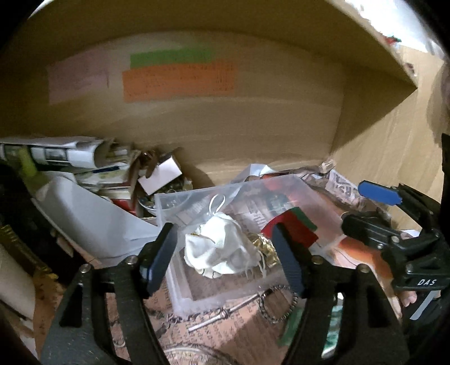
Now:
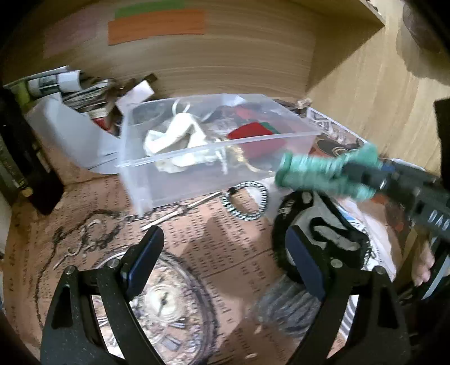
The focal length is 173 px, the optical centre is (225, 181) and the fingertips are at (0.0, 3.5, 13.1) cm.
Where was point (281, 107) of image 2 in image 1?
[312, 192]
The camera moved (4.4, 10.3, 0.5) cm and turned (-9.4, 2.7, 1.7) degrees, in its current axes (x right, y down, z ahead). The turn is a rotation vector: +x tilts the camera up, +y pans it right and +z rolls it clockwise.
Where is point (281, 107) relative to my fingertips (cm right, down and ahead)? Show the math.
Match in image 1: (312, 192)
Lens distortion: too large to triangulate
Depth ≈ 26.6 cm
Right of the camera ≈ 9.6 cm
Down from the camera ≈ -12.7 cm
Offset = (right, down, depth) − fingertips = (9.6, -12.7, 26.6) − (0.0, 3.5, 13.1) = (9.6, -16.2, 13.5) cm
Is that point where the fingertips would close? no
